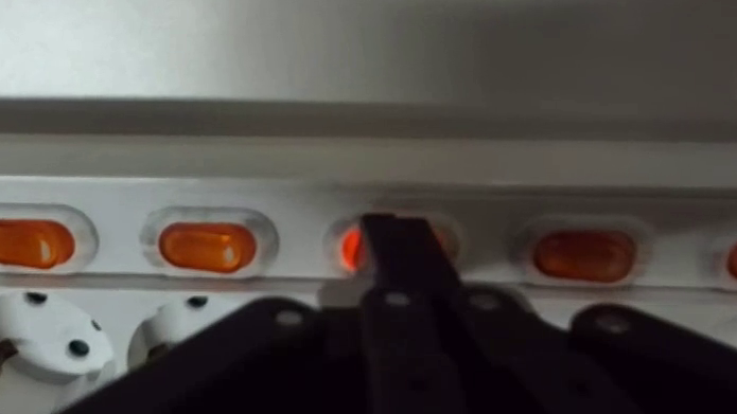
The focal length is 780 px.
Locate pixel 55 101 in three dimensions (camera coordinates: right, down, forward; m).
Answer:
(-0.081, -0.028, 0.193)

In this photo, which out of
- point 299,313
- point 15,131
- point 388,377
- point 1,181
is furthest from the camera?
point 15,131

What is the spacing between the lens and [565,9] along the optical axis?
0.636 ft

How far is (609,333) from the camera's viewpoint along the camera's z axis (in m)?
0.125

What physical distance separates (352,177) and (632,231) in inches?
2.42

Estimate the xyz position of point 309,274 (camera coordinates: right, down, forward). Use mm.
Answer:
(-14, 16, 180)

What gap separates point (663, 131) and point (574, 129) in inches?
0.87

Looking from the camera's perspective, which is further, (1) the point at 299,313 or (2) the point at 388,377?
(1) the point at 299,313

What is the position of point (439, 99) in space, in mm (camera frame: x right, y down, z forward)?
(18, -27, 201)

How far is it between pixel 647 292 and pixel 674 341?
63 mm

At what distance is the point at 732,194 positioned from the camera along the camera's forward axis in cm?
17.9

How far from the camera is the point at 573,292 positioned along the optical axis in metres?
0.185

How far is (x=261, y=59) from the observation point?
0.633 feet

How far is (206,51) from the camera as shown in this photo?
7.51 inches

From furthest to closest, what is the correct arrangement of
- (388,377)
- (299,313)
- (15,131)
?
(15,131) → (299,313) → (388,377)

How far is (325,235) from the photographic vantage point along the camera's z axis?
17.6 cm

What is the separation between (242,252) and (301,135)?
0.040 m

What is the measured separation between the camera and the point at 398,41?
19.4 cm

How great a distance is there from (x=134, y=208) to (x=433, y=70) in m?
0.081

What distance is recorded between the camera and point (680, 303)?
18.4cm

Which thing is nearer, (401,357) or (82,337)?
(401,357)

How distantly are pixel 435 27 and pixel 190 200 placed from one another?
74mm
